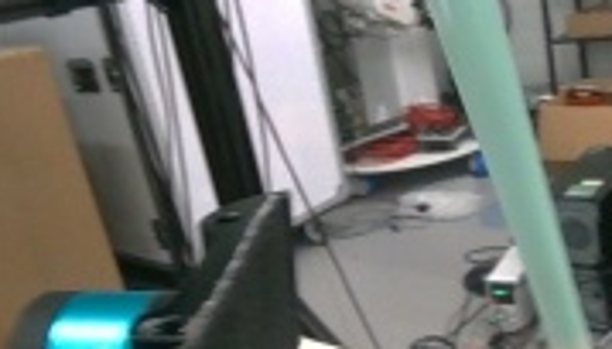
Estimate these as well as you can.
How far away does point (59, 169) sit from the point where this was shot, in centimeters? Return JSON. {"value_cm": 216.3}
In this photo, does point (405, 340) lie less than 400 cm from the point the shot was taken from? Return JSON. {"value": true}
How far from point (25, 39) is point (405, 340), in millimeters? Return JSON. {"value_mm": 1548}
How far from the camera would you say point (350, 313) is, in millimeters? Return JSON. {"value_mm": 2295}
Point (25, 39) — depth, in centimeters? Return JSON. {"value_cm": 257.4}
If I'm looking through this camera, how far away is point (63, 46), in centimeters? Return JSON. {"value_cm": 250.6}
